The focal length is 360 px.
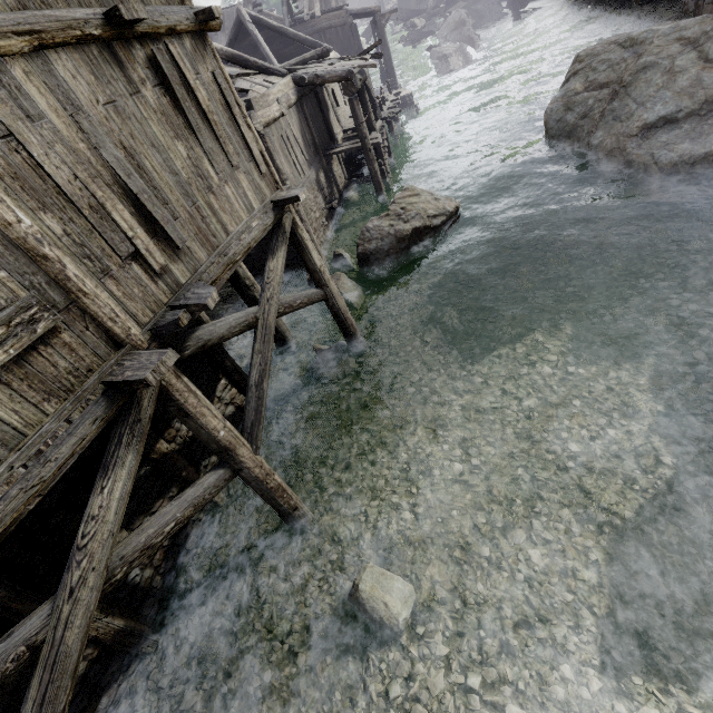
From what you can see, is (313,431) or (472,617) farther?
(313,431)

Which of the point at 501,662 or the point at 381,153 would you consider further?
the point at 381,153

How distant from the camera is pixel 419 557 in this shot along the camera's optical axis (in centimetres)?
595

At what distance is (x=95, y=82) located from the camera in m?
3.96

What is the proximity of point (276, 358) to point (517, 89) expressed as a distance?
25502 mm

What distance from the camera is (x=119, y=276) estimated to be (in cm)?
401

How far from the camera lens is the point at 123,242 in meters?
4.03

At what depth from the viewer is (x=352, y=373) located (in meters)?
9.49

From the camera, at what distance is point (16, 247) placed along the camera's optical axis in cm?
320

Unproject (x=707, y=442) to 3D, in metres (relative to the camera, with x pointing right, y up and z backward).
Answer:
(5.71, -1.40, -5.79)

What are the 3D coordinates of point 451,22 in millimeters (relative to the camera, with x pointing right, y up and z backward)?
(11715, 41035, -43844)

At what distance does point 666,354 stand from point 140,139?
9.67 m

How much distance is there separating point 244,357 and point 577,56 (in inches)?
716

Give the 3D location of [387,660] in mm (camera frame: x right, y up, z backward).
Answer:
(440, -4358, -5117)

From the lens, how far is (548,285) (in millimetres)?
9703

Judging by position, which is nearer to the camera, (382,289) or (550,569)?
(550,569)

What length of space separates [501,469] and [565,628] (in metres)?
2.39

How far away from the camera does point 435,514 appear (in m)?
6.38

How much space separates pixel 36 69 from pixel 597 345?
982cm

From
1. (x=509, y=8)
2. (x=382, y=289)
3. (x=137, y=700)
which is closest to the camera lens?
(x=137, y=700)

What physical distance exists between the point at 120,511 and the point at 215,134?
549cm

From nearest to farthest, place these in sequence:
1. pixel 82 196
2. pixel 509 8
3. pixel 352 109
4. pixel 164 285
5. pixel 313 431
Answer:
pixel 82 196, pixel 164 285, pixel 313 431, pixel 352 109, pixel 509 8

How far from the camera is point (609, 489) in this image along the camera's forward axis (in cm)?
580
